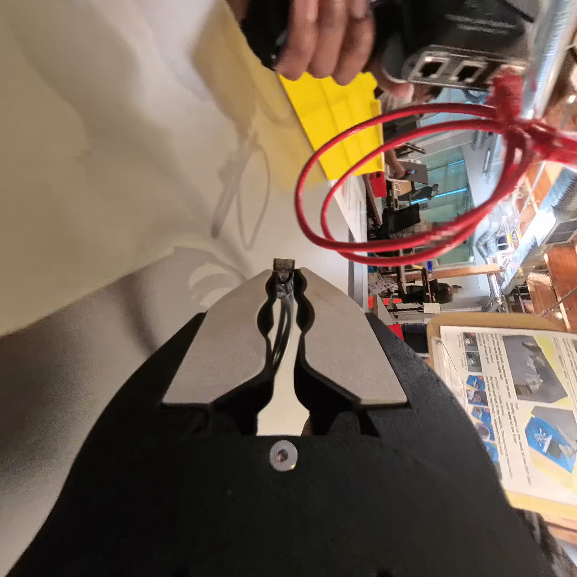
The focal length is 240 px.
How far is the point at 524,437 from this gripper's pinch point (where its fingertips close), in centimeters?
57.3

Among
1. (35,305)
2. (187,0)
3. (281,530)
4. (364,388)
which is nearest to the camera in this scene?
(281,530)

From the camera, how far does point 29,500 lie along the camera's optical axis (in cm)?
9.8

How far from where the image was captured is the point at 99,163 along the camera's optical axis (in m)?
0.133

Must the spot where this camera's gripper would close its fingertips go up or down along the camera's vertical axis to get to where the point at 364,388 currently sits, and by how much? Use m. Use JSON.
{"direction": "down", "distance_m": 0.036}

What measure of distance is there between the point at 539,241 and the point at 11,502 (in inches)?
209.74

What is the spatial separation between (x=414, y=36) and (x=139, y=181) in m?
0.185

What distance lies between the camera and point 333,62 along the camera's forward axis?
0.522 feet

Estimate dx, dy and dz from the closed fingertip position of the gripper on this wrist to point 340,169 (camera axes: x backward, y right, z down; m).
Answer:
(-0.304, 0.097, -0.213)

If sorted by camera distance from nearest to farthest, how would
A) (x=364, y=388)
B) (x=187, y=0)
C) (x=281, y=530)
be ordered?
(x=281, y=530) < (x=364, y=388) < (x=187, y=0)

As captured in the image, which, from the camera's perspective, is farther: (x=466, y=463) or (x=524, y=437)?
(x=524, y=437)

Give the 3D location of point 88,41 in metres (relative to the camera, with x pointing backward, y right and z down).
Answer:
(-0.134, -0.111, -0.137)

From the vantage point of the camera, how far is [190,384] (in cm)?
6.8

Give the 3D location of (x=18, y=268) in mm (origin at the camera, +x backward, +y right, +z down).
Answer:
(-103, -115, -8)

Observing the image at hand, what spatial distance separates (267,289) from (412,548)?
88mm

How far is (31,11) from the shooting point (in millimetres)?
114

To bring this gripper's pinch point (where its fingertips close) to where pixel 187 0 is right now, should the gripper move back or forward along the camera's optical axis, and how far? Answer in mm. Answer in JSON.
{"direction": "forward", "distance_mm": 57}

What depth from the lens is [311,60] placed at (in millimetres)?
156

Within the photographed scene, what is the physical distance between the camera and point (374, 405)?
0.063m

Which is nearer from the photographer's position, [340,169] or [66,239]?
[66,239]

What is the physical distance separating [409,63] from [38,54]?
0.198m

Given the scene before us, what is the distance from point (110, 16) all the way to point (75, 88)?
0.205 ft

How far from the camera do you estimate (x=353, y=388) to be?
0.220 feet

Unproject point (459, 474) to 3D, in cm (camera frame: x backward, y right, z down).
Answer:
(-5.0, 3.6, 3.9)

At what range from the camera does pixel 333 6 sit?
0.132 meters

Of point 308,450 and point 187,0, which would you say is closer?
point 308,450

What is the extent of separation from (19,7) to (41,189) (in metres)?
0.084
